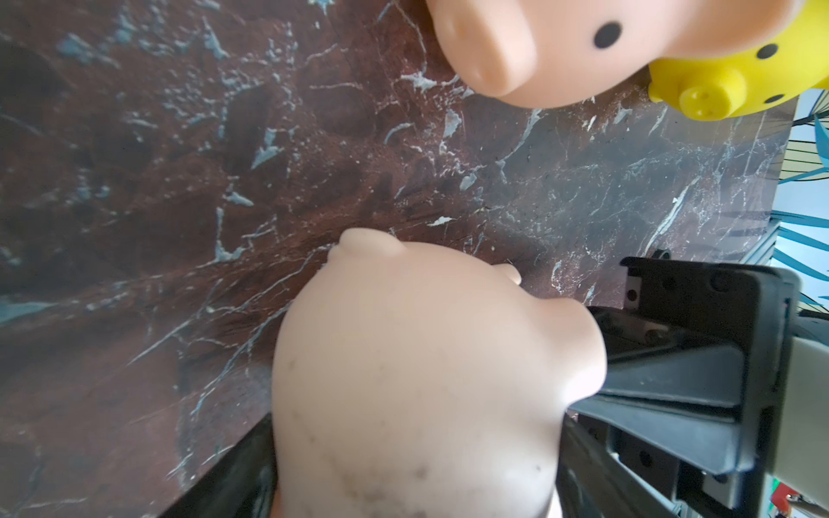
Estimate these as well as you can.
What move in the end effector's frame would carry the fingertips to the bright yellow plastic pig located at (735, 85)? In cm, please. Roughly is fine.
right: 19, then up: 10, then forward: 14
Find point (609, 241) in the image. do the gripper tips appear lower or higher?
lower
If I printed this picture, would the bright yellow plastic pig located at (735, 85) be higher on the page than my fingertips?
yes
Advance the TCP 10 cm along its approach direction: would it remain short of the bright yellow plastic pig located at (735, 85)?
yes
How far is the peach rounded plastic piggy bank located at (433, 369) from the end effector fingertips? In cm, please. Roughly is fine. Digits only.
4
